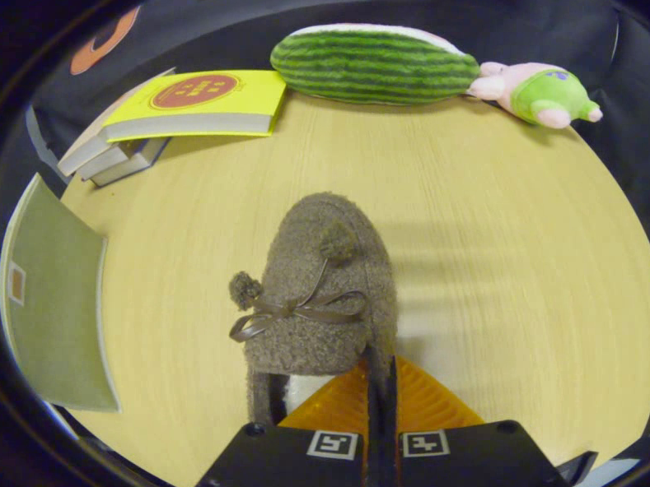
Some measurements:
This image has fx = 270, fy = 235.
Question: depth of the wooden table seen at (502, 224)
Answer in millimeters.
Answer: About 210 millimeters.

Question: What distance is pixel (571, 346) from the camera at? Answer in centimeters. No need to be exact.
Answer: About 14 centimeters.

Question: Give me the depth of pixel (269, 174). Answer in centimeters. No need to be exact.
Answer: About 28 centimeters.

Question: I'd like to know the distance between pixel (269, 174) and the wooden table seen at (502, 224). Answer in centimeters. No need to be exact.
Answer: About 25 centimeters.

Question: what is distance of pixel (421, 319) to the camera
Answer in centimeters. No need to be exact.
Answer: About 18 centimeters.

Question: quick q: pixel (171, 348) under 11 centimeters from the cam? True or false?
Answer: False.

